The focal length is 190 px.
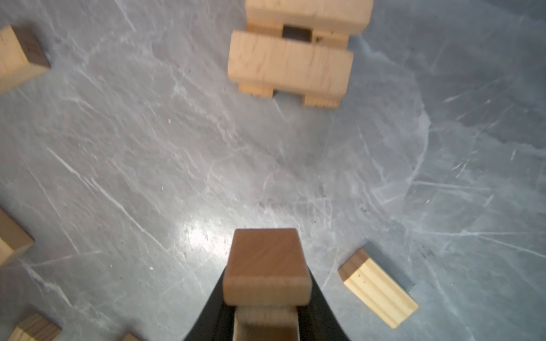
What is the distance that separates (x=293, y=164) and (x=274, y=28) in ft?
0.30

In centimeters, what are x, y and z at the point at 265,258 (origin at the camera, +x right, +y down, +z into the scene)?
(-0.1, 3.3, 7.2)

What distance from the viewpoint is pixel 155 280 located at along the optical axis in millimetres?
172

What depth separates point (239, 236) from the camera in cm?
8.4

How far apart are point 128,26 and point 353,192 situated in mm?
210

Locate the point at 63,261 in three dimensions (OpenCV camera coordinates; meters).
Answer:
(-0.181, 0.080, 0.170)

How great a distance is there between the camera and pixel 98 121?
15.2 centimetres

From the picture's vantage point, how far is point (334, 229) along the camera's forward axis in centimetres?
16.2

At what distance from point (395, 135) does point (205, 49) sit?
0.16 metres

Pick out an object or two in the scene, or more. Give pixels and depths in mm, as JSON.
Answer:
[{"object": "tan wood block", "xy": [268, 266], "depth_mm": 69}, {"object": "small grooved slab", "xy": [378, 294], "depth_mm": 154}]

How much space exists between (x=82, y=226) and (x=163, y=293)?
89 millimetres

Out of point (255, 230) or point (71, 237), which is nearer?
point (255, 230)

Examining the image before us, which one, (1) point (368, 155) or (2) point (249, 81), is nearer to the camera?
(2) point (249, 81)

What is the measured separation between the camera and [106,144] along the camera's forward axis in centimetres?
15.5

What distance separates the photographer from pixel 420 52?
14.2 centimetres

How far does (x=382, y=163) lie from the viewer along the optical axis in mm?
154

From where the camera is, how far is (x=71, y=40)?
0.14 m
